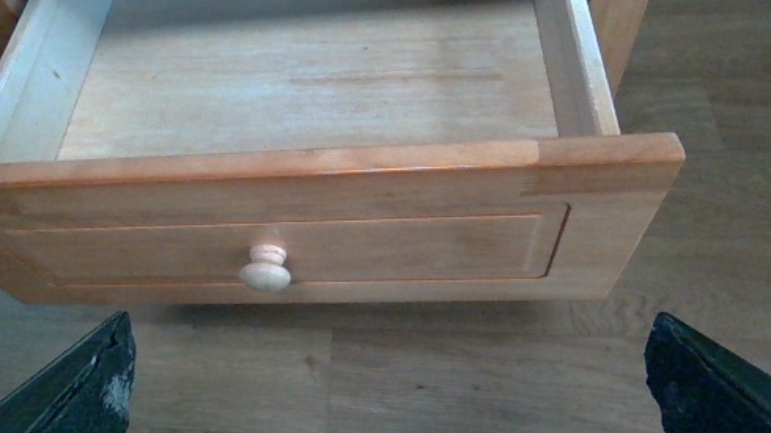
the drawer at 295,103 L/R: left
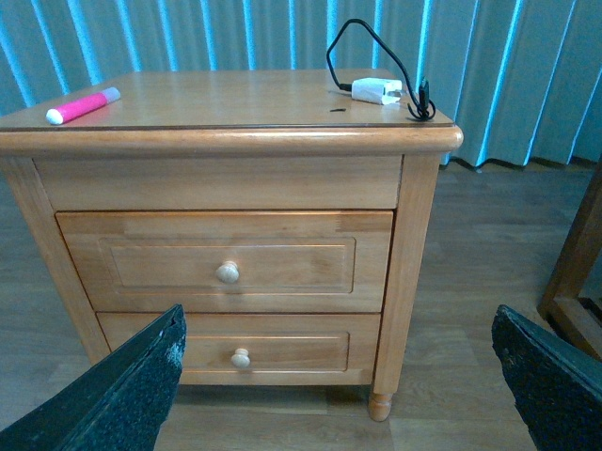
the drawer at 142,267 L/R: left
